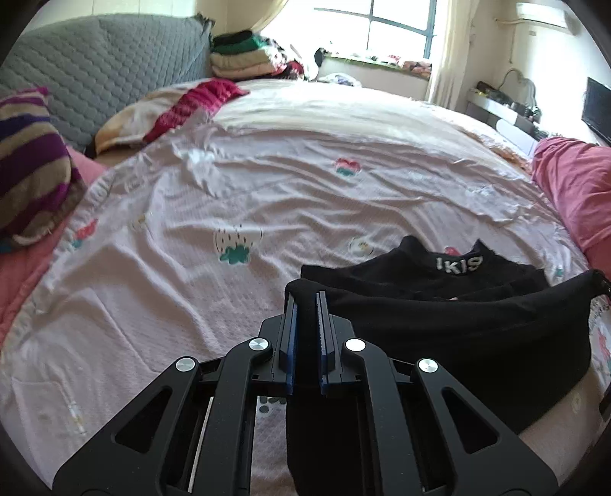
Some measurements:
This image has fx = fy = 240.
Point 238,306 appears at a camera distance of 21.4 centimeters.
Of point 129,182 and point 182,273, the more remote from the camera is point 129,182.
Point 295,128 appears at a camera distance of 51.6 centimeters.
